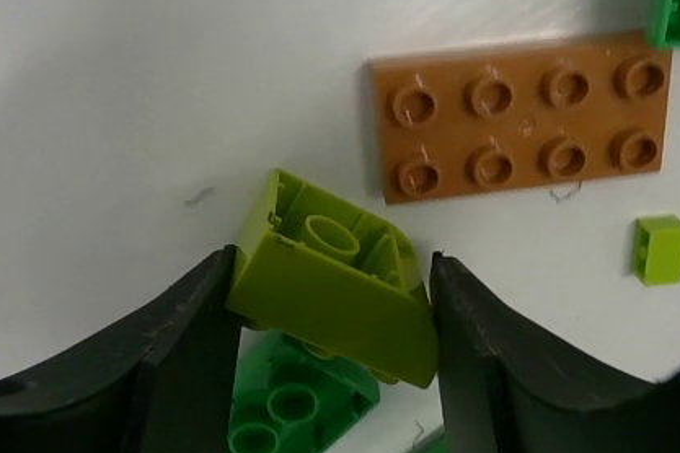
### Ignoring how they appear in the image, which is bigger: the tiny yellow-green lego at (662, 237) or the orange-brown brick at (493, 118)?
orange-brown brick

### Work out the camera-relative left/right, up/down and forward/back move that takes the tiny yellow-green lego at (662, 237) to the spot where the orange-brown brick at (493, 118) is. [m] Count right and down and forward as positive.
(-0.046, -0.026, -0.022)

